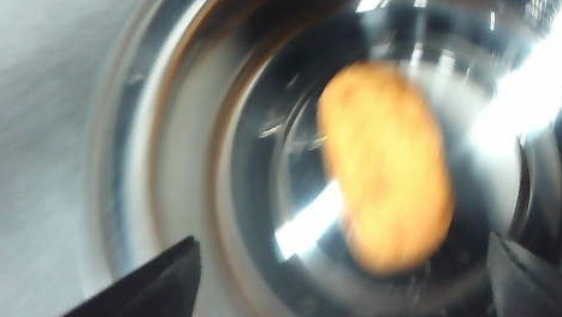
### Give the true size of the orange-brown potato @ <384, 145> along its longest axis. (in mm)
96

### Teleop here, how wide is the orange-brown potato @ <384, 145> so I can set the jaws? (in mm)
49

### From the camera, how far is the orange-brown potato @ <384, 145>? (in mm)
232

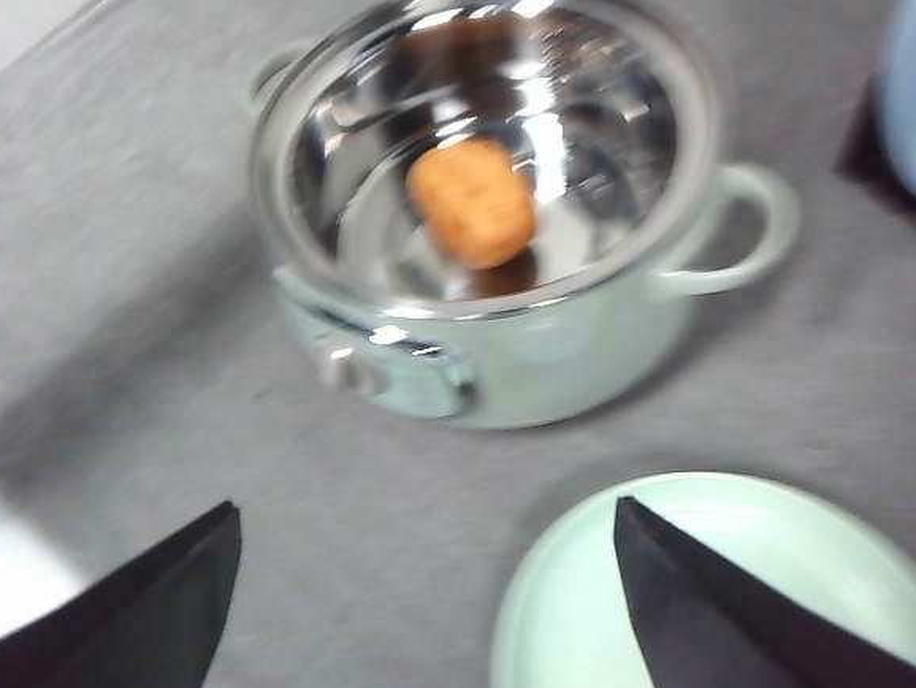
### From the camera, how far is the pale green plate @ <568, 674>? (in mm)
341

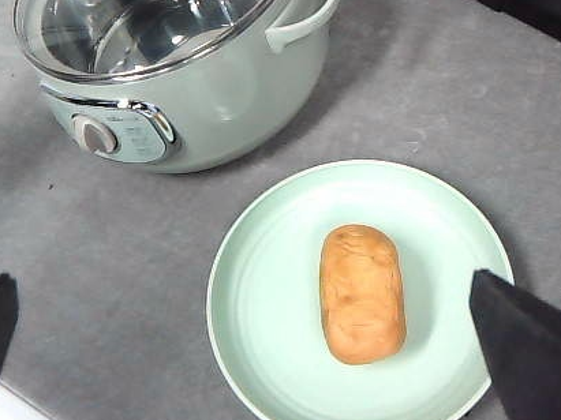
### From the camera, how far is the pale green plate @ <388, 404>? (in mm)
376

